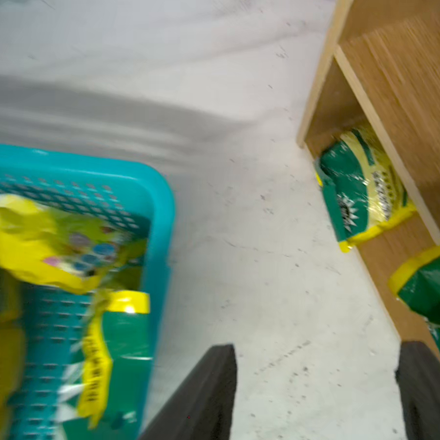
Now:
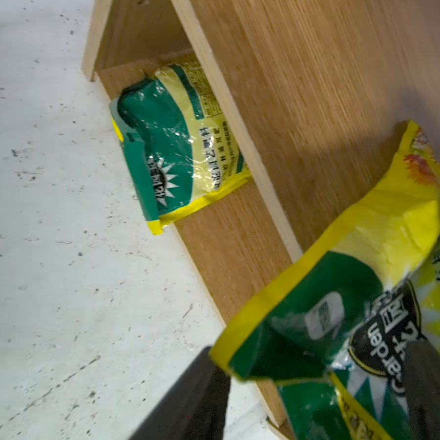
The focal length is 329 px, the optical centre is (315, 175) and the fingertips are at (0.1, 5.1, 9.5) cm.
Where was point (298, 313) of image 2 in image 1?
out of view
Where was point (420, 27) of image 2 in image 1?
out of view
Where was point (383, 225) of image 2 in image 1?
out of view
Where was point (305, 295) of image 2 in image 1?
out of view
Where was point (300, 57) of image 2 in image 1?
out of view
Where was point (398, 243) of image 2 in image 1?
out of view
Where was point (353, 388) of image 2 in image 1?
out of view
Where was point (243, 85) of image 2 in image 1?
[400, 135]
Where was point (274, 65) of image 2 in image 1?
[421, 119]
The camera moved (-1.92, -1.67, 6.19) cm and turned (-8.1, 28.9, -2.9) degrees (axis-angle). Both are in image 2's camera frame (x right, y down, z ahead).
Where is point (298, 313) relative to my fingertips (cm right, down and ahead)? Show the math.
Same point in image 1: out of view, so can't triangulate
Depth ≈ 9.0 cm
Right of the camera ≈ -0.5 cm
Down from the camera ≈ 3.5 cm
From the fingertips = (right, down, depth) - fingertips = (-0.5, 3.5, 9.0) - (0.1, 5.1, 9.5) = (-0.6, -1.6, -0.5) cm
Would closing now pinch that exact spot? maybe
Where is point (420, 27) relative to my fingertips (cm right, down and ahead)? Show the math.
Same point in image 1: out of view, so can't triangulate
Depth ≈ 22.5 cm
Right of the camera ≈ 7.2 cm
Down from the camera ≈ -9.4 cm
From the fingertips = (right, down, depth) - fingertips = (7.2, -9.4, 22.5) - (0.1, 5.1, 9.5) = (7.1, -14.5, 13.0) cm
Would closing now pinch that exact spot? no
